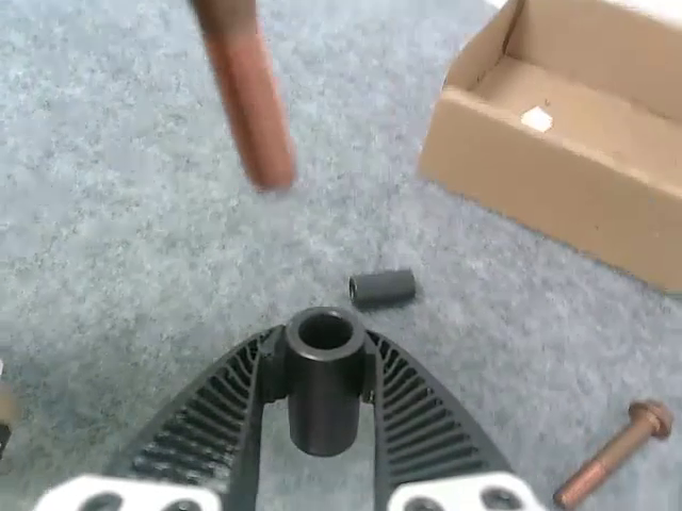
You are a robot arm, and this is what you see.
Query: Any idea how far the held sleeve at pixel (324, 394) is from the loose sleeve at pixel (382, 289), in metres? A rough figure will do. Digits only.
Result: 0.14
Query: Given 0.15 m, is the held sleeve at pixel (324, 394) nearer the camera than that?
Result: yes
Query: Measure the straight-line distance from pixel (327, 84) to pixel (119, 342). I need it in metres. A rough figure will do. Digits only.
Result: 0.23
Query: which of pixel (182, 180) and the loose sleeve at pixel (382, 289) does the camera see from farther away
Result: pixel (182, 180)
